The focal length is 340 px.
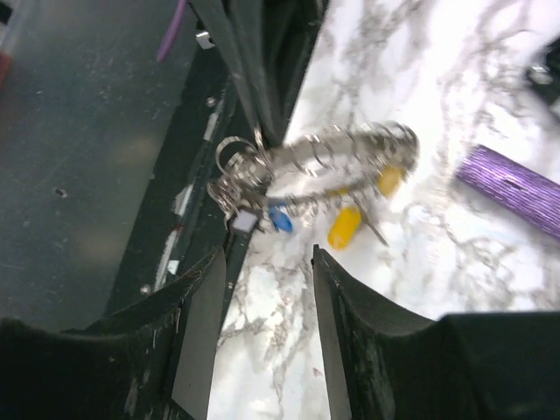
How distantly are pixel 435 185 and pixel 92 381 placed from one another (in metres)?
0.342

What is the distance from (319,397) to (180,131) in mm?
339

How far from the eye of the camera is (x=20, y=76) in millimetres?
535

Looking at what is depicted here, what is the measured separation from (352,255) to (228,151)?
0.188m

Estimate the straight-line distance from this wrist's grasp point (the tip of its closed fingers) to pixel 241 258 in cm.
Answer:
23.6

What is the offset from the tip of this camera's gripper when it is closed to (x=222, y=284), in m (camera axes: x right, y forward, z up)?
(-0.019, -0.006, -0.011)

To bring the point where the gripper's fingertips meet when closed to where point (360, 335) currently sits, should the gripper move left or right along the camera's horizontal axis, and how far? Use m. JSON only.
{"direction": "right", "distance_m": 0.021}

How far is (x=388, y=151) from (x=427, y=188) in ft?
0.619

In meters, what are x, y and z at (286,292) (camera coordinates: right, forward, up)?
(0.004, 0.356, -0.084)

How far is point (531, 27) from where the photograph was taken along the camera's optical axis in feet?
1.129

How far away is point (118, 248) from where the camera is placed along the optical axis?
421 mm

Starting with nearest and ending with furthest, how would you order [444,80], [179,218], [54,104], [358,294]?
[358,294] < [444,80] < [179,218] < [54,104]

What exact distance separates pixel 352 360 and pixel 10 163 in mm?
608

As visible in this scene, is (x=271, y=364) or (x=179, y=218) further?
(x=179, y=218)

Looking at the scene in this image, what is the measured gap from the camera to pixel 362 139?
0.172m

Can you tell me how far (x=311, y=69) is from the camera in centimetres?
40.2

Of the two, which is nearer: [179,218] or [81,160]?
[179,218]

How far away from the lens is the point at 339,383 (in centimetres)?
9.1

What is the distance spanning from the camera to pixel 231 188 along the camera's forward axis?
0.199 meters

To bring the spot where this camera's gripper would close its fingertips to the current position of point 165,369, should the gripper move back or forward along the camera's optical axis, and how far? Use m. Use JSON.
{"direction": "back", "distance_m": 0.075}

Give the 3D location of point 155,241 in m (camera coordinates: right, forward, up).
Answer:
(-0.151, 0.408, -0.035)

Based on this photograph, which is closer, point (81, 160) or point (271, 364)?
point (271, 364)

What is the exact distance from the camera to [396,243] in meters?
0.337

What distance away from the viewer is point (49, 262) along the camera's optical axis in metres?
0.445

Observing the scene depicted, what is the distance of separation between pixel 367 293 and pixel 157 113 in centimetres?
42.7

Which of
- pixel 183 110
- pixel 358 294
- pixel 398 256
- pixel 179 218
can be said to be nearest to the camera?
pixel 358 294

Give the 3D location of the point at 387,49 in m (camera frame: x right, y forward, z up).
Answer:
(0.117, 0.382, 0.182)
